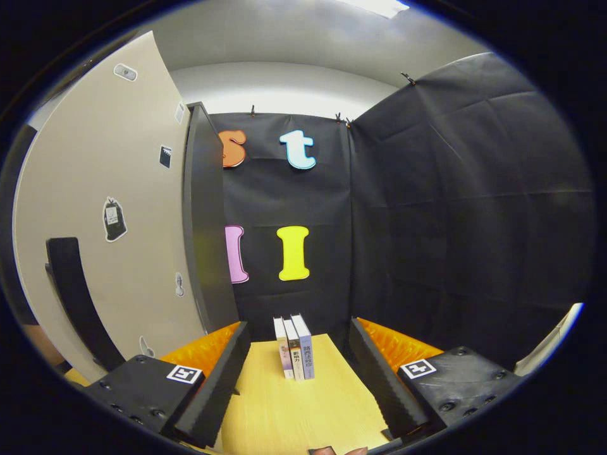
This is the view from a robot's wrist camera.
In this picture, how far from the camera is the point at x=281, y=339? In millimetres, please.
around 470 millimetres

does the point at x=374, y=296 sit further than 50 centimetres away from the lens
yes

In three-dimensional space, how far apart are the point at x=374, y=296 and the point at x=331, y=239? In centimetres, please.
around 37.2 centimetres

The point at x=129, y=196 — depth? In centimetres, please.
around 17.2 centimetres

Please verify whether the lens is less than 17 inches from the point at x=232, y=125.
no

